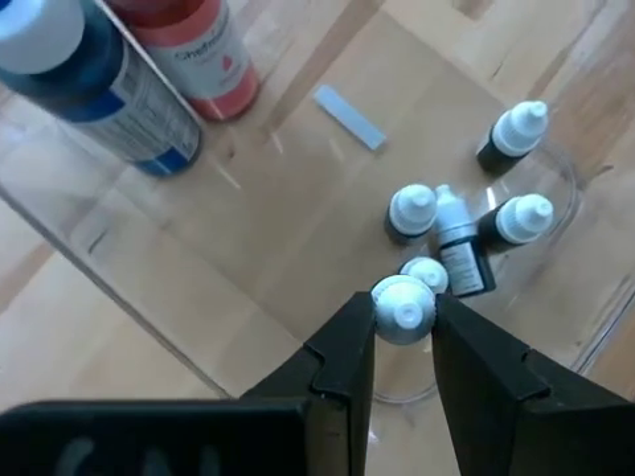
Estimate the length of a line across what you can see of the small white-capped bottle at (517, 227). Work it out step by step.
Physical size ≈ 1.7 cm
Opposite edges: (509, 200), (523, 244)
Apparent size = √((523 − 509)² + (244 − 200)²) = 46 px
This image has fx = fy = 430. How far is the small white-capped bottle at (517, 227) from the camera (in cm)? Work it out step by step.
Depth = focal length × physical size ÷ apparent size = 430 × 1.7 ÷ 46 = 15.9 cm
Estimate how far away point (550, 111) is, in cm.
21.0
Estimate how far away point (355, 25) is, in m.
0.21
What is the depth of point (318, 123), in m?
0.20
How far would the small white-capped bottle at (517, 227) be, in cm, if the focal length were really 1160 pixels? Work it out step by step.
Depth = focal length × physical size ÷ apparent size = 1160 × 1.7 ÷ 46 = 42.9 cm
